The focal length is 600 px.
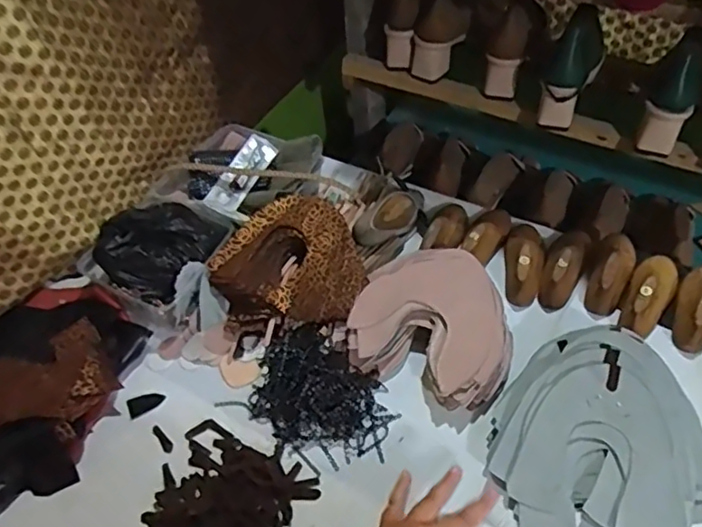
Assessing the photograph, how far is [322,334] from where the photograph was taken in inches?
28.82

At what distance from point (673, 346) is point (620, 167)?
0.518m

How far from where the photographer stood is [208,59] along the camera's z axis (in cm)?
96.6

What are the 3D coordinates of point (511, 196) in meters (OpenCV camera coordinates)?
(0.287, -0.121, 1.069)

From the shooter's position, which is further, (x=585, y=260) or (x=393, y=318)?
(x=585, y=260)

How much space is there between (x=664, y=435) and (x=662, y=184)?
656mm

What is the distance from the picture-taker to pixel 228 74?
1021mm

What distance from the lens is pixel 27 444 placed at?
64.8 centimetres

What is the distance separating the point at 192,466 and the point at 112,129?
1.593 feet

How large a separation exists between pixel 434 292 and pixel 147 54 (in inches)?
20.96

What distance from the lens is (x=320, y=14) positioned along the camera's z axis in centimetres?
120.3

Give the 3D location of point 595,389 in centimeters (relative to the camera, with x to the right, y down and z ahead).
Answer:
(26.2, 13.5, 63.9)

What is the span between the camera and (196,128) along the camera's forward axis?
3.305ft

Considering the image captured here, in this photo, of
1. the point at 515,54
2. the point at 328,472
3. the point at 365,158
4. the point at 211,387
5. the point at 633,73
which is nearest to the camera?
the point at 328,472

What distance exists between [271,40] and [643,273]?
755 mm

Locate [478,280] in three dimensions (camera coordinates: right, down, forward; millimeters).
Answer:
(158, 21, 740)

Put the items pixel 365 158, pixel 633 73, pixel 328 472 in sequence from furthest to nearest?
pixel 365 158, pixel 633 73, pixel 328 472

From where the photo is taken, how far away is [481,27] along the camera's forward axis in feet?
3.113

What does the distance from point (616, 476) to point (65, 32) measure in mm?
797

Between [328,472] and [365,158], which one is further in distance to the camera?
[365,158]

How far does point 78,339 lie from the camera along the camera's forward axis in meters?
0.739

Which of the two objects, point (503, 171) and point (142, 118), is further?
point (503, 171)

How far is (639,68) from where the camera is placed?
3.610 feet
